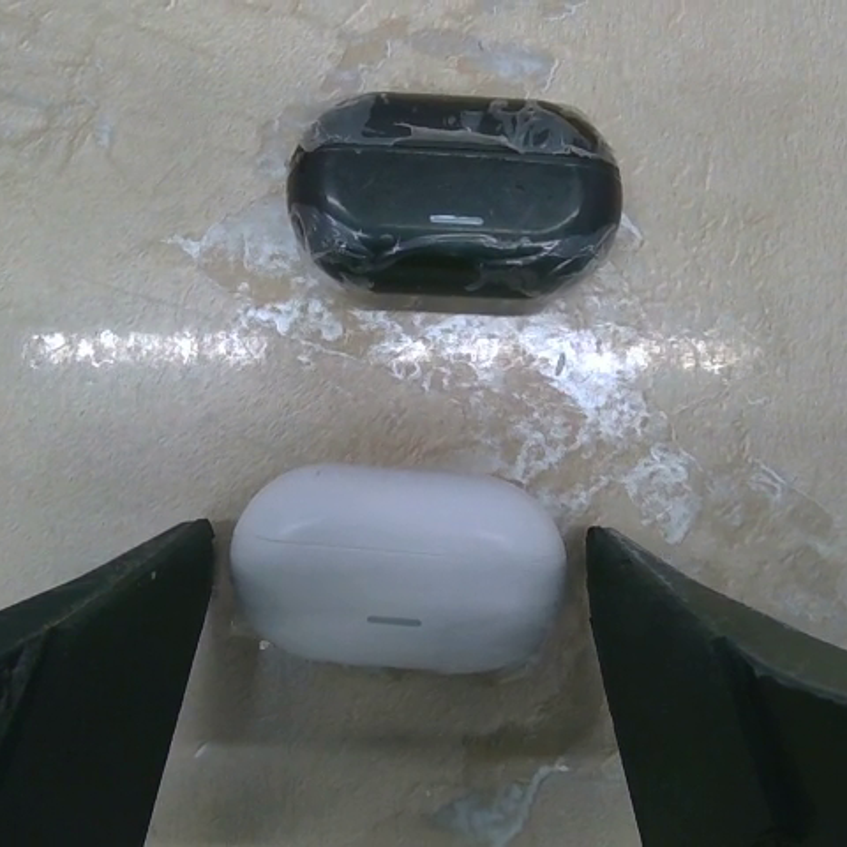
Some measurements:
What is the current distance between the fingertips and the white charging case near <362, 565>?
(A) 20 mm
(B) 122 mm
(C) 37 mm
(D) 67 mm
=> (A) 20 mm
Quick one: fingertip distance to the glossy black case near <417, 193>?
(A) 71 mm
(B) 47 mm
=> (A) 71 mm
